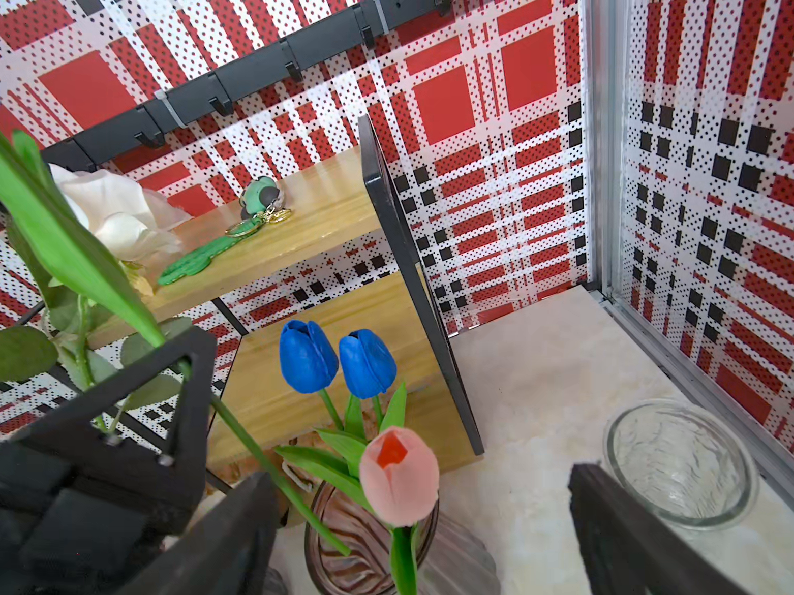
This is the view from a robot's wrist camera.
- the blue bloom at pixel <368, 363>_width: 3.2 centimetres
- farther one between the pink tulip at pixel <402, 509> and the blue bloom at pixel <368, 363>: the blue bloom
